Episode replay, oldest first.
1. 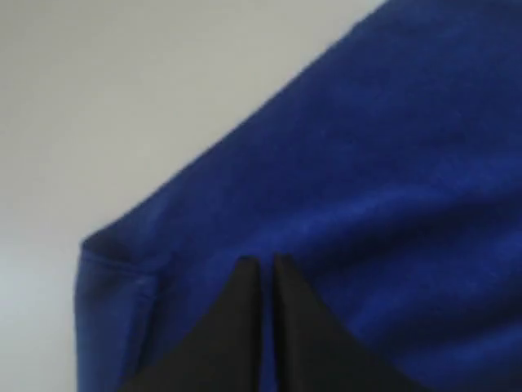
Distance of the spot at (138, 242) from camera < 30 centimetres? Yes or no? Yes
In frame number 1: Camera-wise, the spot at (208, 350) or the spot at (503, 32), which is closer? The spot at (208, 350)
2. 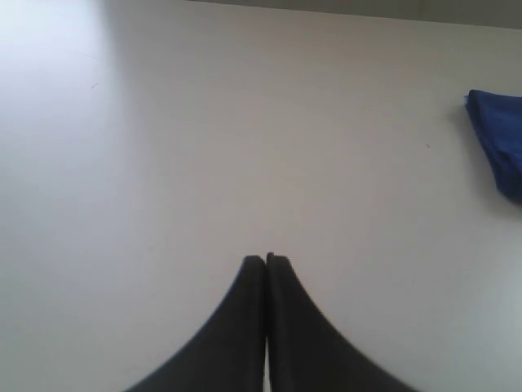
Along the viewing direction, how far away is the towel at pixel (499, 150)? About 37.0 centimetres
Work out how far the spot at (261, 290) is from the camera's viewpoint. About 9.3 centimetres
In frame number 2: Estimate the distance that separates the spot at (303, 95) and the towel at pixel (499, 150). About 20.9 centimetres
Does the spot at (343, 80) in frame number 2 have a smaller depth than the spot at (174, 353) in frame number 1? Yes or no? No
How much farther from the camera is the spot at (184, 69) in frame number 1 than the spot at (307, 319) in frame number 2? 16.9 centimetres
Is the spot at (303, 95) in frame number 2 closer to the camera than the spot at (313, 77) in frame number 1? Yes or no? No
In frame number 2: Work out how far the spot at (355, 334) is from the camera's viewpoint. About 24.3 centimetres
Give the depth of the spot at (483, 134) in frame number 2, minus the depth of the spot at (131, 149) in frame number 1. 16.3 centimetres
